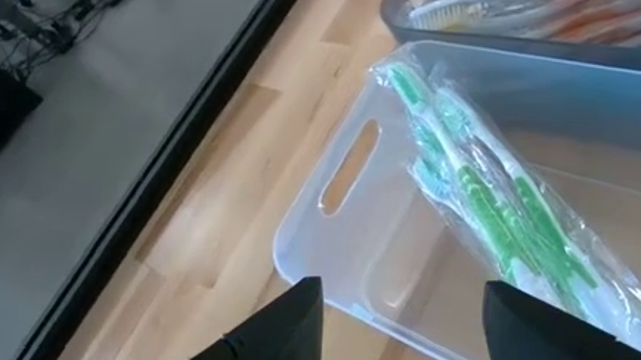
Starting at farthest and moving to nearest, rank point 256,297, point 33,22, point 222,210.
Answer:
point 33,22 > point 222,210 > point 256,297

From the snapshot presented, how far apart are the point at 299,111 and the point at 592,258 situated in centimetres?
24.7

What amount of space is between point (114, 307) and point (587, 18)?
14.36 inches

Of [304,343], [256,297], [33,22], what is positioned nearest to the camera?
[304,343]

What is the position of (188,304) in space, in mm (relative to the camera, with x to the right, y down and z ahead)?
(-90, 86, 332)

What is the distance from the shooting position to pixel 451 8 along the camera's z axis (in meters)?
0.257

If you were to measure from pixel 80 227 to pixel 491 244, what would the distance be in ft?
6.305

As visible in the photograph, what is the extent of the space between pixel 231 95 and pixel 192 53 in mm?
1822

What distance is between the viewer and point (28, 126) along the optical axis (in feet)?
7.905

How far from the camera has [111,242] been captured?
379 mm

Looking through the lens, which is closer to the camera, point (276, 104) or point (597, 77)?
point (597, 77)

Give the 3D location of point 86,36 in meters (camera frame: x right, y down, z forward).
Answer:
(-1.200, -0.737, 2.623)

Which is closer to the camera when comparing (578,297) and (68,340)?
(578,297)

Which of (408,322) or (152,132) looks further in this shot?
(152,132)

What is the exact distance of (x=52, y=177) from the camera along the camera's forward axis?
2.110m

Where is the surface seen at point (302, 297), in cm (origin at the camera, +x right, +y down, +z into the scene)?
(-0.4, 2.3, 9.4)

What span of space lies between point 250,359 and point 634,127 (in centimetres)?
23.0

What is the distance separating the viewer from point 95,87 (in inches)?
91.64

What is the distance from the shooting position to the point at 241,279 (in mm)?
323

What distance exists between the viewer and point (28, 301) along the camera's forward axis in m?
1.772

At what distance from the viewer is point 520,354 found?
0.267 ft

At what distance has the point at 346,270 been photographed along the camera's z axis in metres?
0.289

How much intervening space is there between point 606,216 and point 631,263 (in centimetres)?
2.8
